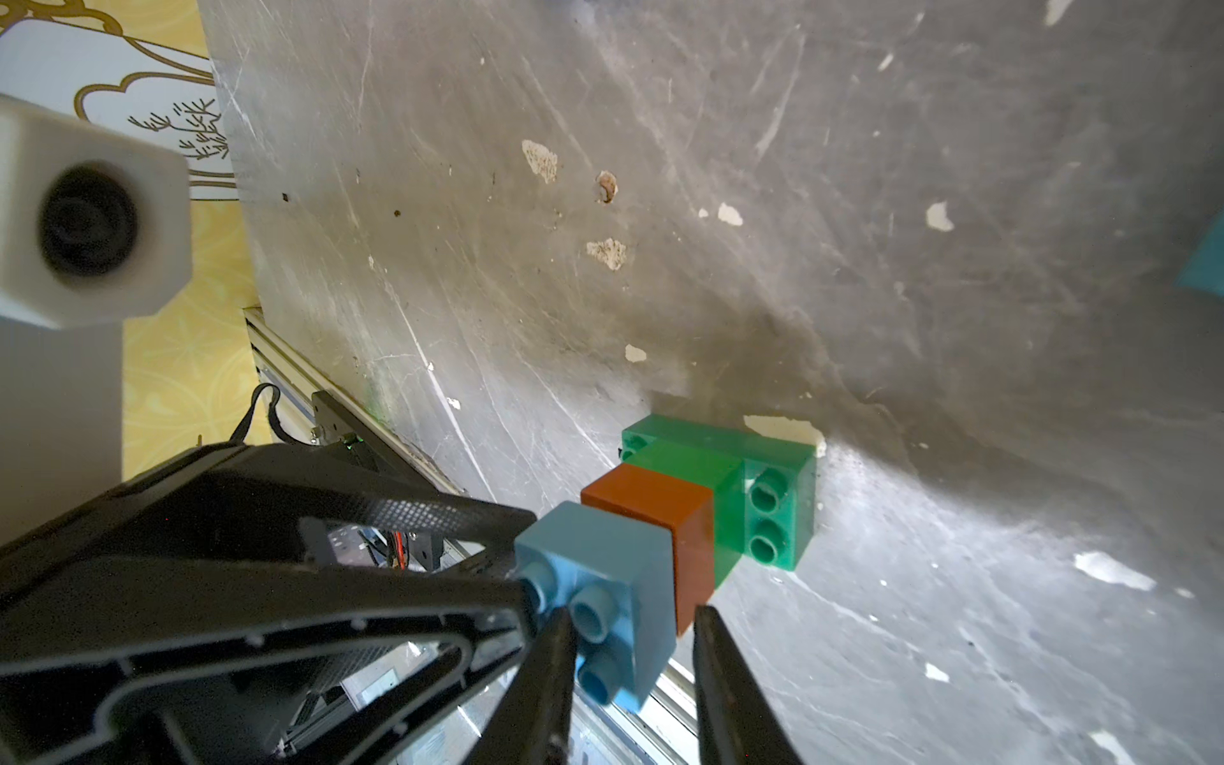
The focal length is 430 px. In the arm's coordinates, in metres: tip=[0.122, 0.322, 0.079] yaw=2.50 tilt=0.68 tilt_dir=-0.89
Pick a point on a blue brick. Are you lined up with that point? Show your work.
Blue brick: at (593, 559)
Spot straight below the gripper: (628, 630)
Error right in the picture: about -0.009 m
Error up in the picture: about 0.013 m
Picture right, in the arm's axes = (cos(yaw), sin(yaw)) = (cos(2.50), sin(2.50)) = (-0.801, 0.598)
Picture up, in the arm's axes = (-sin(yaw), cos(yaw)) = (-0.598, -0.801)
Move = error right * picture right + error up * picture up = -0.009 * (-0.801, 0.598) + 0.013 * (-0.598, -0.801) = (-0.001, -0.016) m
Target = tip + move = (0.122, 0.322) + (-0.001, -0.016) = (0.121, 0.306) m
Length of the move = sqrt((-0.001)^2 + (-0.016)^2) = 0.016 m
Lined up (within 0.02 m)? 0.016 < 0.02, so yes
